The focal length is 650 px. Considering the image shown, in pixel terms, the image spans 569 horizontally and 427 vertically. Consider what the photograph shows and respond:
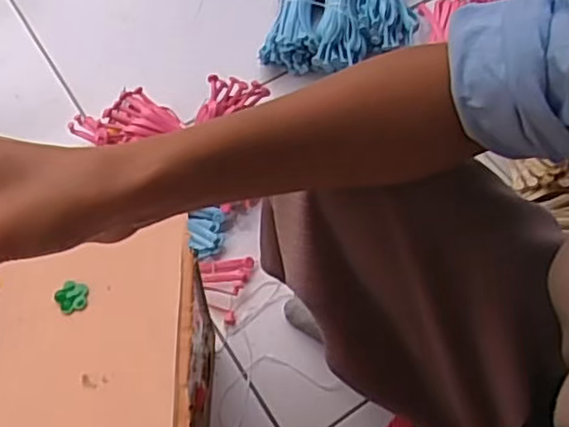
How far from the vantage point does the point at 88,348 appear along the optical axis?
45.6 cm

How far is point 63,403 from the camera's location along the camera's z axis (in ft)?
1.454

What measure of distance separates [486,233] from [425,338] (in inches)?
3.10

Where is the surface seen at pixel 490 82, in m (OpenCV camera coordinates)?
(0.101, -0.065, 0.322)

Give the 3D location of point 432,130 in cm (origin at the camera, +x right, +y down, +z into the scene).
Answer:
(7.6, -4.3, 33.8)

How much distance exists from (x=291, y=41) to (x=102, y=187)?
1.950ft

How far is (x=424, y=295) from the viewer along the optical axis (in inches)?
16.54

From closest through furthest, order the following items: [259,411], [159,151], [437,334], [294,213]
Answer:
[159,151] < [294,213] < [437,334] < [259,411]

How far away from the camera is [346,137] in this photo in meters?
0.318

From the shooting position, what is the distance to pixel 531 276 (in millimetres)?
421

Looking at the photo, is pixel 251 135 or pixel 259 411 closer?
pixel 251 135

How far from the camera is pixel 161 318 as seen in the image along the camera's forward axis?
1.532 ft

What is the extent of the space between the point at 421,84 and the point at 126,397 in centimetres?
28.4

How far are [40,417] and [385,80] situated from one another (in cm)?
31.2

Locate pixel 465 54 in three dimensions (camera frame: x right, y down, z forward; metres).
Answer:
(0.092, -0.081, 0.332)

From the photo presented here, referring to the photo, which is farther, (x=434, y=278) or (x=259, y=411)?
(x=259, y=411)

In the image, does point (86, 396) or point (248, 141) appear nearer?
point (248, 141)

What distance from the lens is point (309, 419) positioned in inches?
26.53

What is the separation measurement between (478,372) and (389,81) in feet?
0.701

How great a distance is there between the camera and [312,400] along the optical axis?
2.231 feet

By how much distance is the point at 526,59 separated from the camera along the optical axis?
30.7cm

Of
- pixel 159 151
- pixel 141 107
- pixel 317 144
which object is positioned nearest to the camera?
pixel 159 151

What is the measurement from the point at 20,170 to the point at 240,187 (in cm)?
10.0
